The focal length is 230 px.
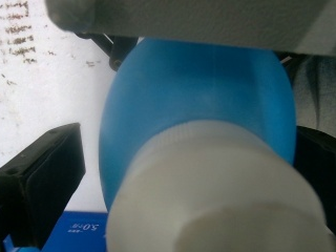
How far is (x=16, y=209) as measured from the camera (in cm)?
6.4

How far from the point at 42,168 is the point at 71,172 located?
0.065 feet

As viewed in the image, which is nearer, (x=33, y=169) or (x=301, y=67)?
(x=33, y=169)

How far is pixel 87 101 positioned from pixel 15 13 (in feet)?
0.378

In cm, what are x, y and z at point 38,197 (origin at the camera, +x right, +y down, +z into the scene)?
(-4.0, 2.2, 6.8)

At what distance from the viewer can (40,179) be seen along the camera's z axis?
0.069 metres

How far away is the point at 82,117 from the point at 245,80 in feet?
0.727

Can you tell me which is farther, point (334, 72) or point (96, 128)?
point (334, 72)

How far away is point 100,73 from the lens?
0.797ft

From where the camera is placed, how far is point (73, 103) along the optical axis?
0.253 metres

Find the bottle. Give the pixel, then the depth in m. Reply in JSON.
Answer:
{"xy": [193, 94], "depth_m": 0.073}

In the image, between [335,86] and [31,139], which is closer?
[31,139]

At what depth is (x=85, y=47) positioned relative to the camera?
236 mm

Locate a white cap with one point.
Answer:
(209, 193)

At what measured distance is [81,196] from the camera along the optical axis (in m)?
0.289

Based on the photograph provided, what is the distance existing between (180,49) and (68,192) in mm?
68

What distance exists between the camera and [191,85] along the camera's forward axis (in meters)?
0.074

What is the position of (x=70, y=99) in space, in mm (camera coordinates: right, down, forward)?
(-110, -30, 252)

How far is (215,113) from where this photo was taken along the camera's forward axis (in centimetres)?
7.3
